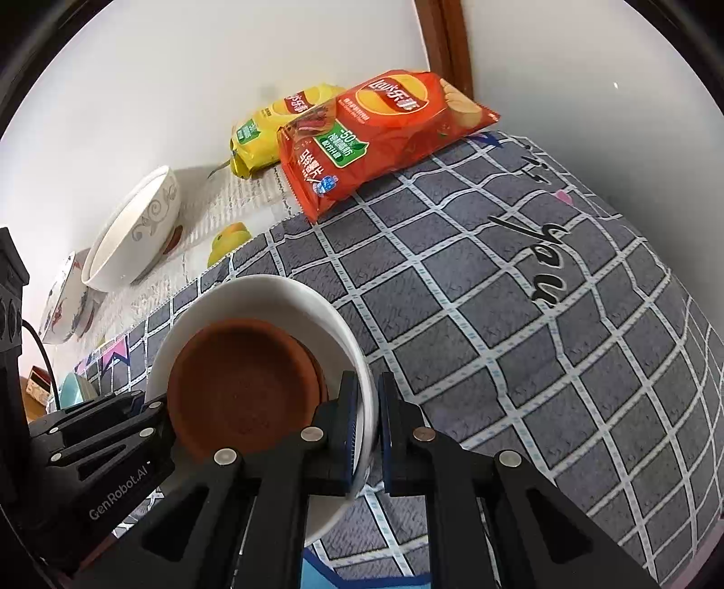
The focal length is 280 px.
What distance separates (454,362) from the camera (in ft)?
0.436

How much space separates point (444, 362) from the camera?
0.445 ft

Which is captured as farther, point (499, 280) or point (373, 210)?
point (373, 210)

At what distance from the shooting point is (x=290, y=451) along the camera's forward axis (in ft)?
0.229

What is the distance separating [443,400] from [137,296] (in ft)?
1.118

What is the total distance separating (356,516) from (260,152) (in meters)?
0.339

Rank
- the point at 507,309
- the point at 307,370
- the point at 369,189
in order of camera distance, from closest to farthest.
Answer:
the point at 307,370 < the point at 507,309 < the point at 369,189

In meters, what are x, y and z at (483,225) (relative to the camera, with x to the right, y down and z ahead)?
(0.080, -0.057, 0.176)

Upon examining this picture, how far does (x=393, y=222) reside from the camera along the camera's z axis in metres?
0.202

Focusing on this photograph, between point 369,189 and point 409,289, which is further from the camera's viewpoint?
point 369,189

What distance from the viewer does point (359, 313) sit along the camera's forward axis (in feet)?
0.556

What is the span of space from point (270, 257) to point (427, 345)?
141 mm

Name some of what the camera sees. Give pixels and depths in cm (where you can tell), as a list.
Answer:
- patterned bowl [68,303]
- clay dish [244,385]: 12.4 cm

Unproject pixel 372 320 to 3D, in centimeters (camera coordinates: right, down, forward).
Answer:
(0.2, 0.7, 16.6)

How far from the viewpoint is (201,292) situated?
21.6 cm

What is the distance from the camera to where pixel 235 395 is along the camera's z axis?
12.1 centimetres

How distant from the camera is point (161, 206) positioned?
238 mm

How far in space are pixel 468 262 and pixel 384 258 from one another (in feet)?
0.183
